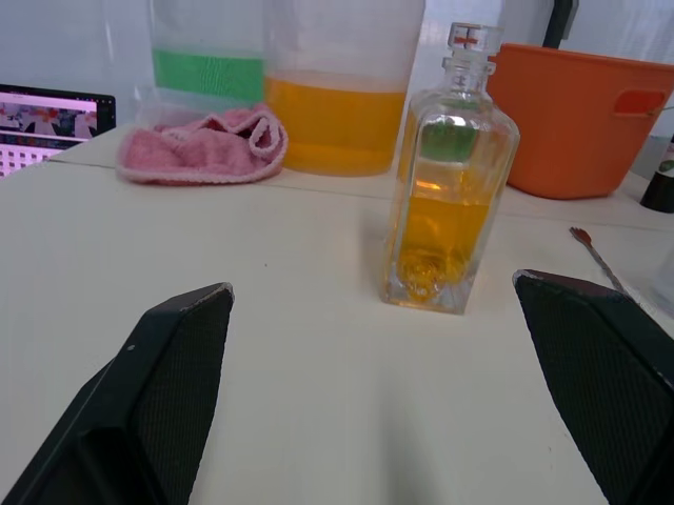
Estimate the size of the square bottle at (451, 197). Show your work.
True span ≈ 16.1 cm
Edge pixels: (433, 311), (479, 24)
Apparent span = √((479 - 433)² + (311 - 24)²) = 291 px
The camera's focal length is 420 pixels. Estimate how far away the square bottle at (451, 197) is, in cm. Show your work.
Distance from the camera = focal length × true span / apparent span = 420 × 16.1 / 291 = 23.2 cm
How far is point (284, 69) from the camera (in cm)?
41.9
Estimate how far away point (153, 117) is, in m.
0.469
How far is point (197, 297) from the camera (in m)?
0.088
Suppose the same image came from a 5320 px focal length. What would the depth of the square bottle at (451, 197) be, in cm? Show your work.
Distance from the camera = focal length × true span / apparent span = 5320 × 16.1 / 291 = 294.3 cm
